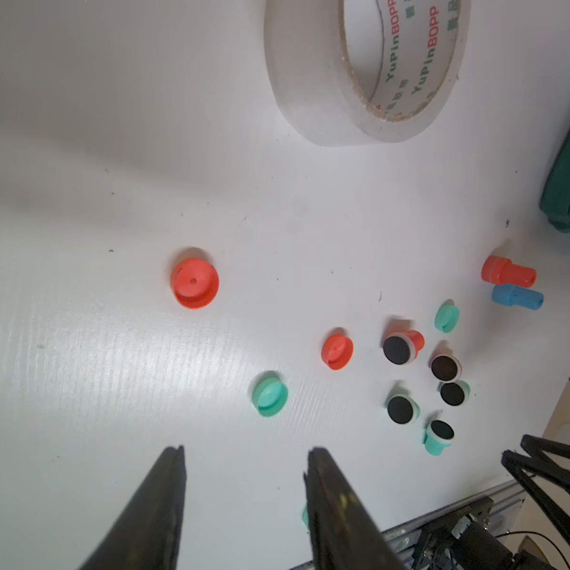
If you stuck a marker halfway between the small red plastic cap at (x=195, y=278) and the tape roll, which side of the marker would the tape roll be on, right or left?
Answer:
right
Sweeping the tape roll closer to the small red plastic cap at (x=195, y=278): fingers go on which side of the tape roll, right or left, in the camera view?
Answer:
right
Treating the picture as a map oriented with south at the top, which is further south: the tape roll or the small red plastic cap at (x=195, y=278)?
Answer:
the tape roll
